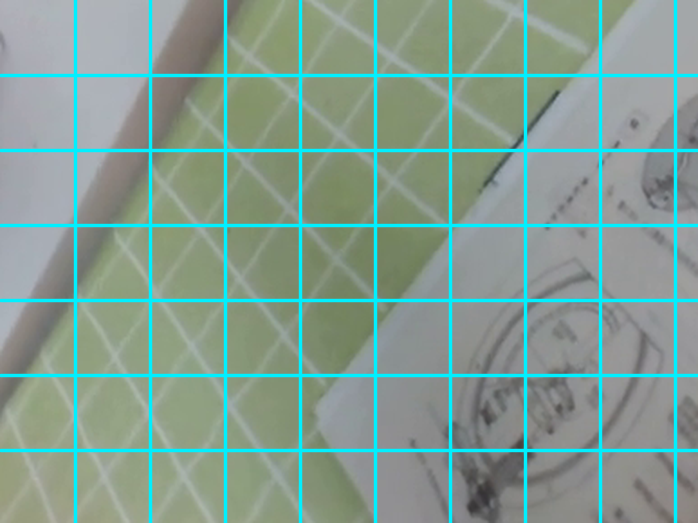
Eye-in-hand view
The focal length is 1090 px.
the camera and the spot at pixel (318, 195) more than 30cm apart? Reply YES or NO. YES
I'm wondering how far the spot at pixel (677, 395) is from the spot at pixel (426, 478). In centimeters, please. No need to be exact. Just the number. 10
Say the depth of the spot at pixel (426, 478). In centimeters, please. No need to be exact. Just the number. 37
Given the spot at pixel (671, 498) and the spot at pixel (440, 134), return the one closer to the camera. spot at pixel (671, 498)
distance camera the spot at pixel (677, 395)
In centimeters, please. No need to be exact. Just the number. 30
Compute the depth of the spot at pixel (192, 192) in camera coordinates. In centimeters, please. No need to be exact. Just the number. 54
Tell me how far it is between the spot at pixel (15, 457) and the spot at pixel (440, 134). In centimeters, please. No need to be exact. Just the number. 29
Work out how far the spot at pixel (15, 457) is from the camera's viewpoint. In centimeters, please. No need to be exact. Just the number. 57
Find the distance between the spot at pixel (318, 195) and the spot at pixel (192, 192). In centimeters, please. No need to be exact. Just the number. 9
